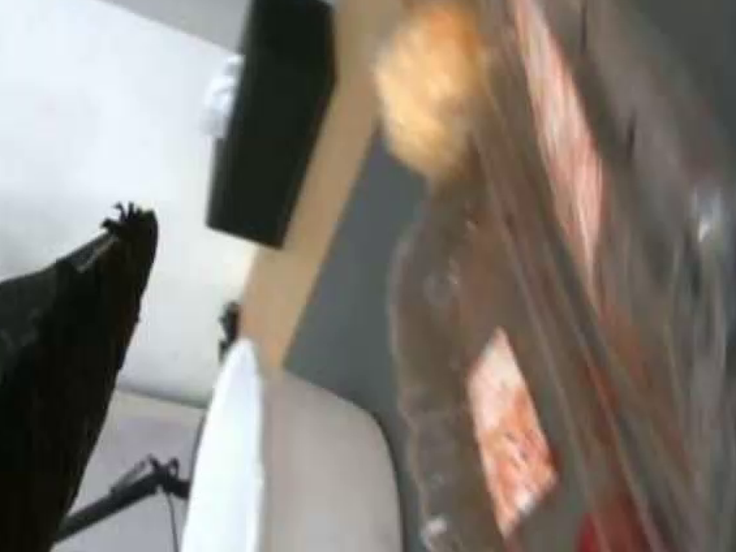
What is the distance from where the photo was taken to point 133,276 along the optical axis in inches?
4.48

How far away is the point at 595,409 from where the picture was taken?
0.234 meters

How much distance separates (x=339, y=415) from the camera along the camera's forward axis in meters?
0.383

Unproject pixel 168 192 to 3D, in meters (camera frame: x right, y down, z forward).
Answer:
(-0.286, -0.092, 0.904)

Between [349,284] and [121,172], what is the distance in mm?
503

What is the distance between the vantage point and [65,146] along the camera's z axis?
2.789 ft

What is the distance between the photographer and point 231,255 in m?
0.976

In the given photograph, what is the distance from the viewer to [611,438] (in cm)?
22.5

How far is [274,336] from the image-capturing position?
2.429ft

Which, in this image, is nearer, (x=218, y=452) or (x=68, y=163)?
(x=218, y=452)

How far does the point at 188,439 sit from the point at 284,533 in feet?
2.909

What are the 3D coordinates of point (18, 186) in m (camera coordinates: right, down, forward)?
(-0.488, -0.094, 0.876)

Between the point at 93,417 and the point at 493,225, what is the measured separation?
0.241m

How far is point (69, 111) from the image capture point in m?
0.822

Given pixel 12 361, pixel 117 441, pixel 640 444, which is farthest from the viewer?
pixel 117 441

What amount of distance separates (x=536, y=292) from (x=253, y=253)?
740 mm

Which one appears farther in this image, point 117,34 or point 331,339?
point 117,34

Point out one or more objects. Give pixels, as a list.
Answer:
- tilted tray (577,285)
